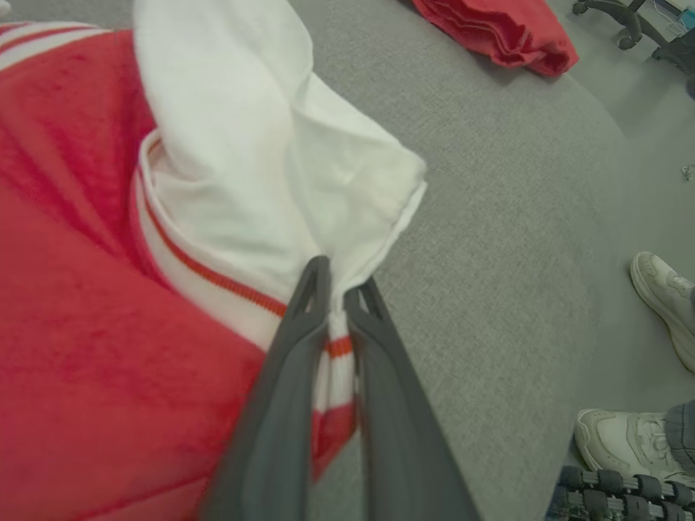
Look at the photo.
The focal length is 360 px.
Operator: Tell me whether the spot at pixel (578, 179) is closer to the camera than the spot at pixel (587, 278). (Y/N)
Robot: N
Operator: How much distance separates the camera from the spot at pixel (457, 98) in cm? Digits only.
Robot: 24.7
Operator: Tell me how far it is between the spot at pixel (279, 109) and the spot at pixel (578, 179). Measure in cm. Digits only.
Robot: 24.7
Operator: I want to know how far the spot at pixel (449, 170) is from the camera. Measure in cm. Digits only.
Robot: 20.3
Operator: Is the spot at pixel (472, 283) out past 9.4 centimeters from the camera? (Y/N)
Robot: Y
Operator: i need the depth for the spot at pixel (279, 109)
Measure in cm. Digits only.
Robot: 12.4
